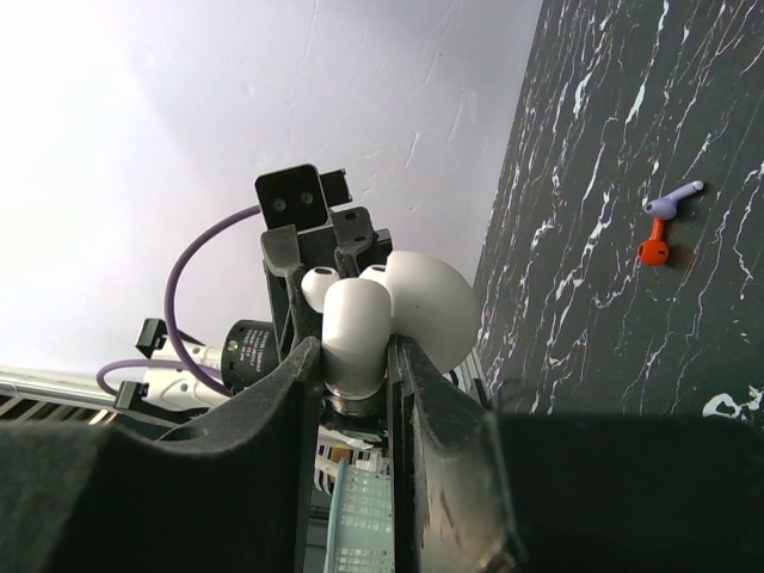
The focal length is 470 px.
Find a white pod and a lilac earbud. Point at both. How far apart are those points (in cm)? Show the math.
White pod: pixel (356, 305), depth ~ 13.1 cm
Lilac earbud: pixel (661, 208), depth ~ 27.0 cm
Difference across the image ~ 17.7 cm
Depth difference = 27.0 - 13.1 = 13.9 cm
Total distance = sqrt(difference across the image**2 + depth difference**2) = sqrt(17.7**2 + 13.9**2) = 22.5 cm
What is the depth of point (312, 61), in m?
0.713
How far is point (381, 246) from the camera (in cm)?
28.3
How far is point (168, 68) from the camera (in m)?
0.726
